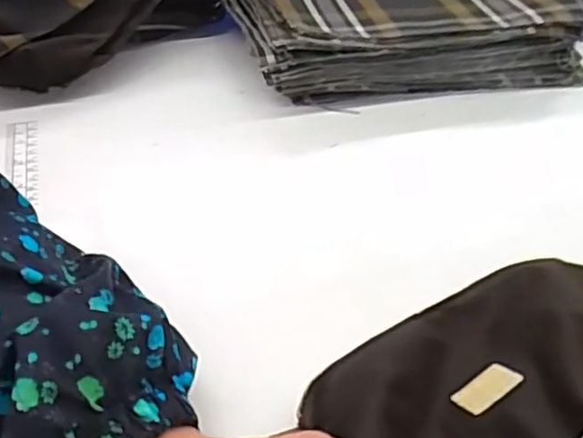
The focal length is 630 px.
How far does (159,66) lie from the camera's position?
516 mm

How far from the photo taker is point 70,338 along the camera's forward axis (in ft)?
0.75

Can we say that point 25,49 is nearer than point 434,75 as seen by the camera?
Yes

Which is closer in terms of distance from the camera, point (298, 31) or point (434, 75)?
point (298, 31)

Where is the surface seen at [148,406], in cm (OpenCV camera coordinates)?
(-5.4, 6.9, 23.4)

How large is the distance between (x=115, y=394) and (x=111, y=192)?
0.25 meters

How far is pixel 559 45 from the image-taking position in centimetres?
53.0

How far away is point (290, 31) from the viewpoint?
46.3cm

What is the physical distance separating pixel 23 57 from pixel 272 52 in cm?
18.9

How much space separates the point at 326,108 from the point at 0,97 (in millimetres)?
257

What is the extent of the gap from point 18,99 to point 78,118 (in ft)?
0.17

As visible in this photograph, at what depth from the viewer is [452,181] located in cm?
51.0

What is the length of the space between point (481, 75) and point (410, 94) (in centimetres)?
6.1

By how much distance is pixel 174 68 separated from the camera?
514mm

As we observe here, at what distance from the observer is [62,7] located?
1.520ft

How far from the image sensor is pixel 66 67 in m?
0.46

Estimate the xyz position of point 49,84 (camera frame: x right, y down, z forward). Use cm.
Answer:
(-18.8, -10.6, 46.2)

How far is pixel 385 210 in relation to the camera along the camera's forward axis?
50.3cm

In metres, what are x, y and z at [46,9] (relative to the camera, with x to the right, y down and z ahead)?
(-0.190, -0.163, 0.456)

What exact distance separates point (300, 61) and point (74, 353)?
0.32m
